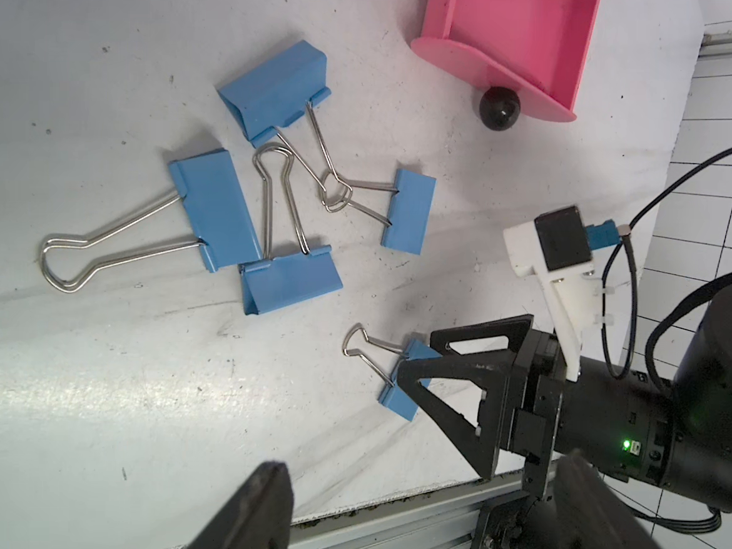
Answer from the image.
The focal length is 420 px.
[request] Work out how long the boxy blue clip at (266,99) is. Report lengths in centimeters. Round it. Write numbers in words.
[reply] five centimetres
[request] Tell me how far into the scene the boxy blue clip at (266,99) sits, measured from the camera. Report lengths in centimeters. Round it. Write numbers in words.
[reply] twenty centimetres
